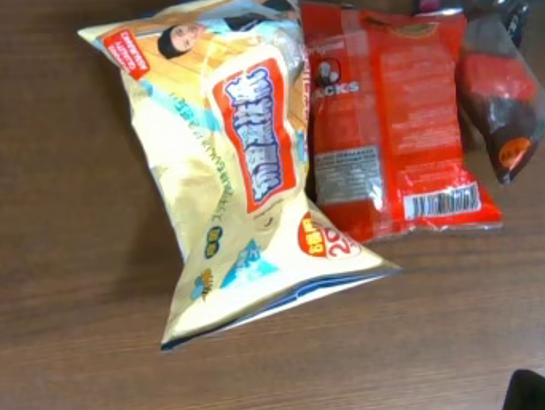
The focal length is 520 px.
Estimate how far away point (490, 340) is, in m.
0.343
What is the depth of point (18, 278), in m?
0.314
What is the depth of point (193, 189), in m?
0.315
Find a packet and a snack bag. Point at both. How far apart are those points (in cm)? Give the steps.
Packet: at (509, 106), depth ≈ 32.9 cm
Snack bag: at (207, 58), depth ≈ 28.4 cm
Offset in the image plane ≈ 18.9 cm
Depth offset = 32.9 - 28.4 = 4.5 cm
Distance = √(offset in the image plane² + depth offset²) = √(18.9² + 4.5²) = 19.4 cm
